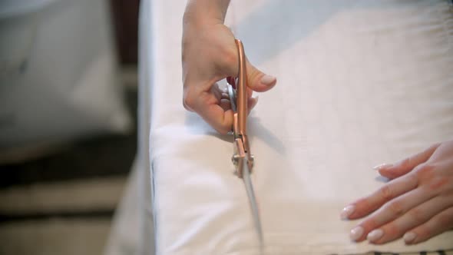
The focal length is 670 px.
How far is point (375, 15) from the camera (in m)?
0.882
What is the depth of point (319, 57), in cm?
83.9
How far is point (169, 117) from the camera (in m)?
0.784
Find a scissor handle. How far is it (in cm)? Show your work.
Position in the image: (242, 90)
Edges: (239, 40), (242, 134)
Size in pixels = √((242 - 239)² + (134 - 40)²) = 94 px
Real size ≈ 10.1 cm
Distance = focal length × real size / size in pixels = 670 × 10.1 / 94 = 72.0 cm
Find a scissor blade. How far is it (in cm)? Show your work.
Position in the image: (252, 200)
Edges: (243, 161), (262, 244)
Size in pixels = √((262 - 243)² + (244 - 161)²) = 85 px
Real size ≈ 9.0 cm
Distance = focal length × real size / size in pixels = 670 × 9.0 / 85 = 70.9 cm
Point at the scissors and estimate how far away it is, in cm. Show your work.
Position in the image: (241, 136)
Edges: (235, 39), (261, 246)
Size in pixels = √((261 - 235)² + (246 - 39)²) = 209 px
Real size ≈ 22.5 cm
Distance = focal length × real size / size in pixels = 670 × 22.5 / 209 = 72.1 cm
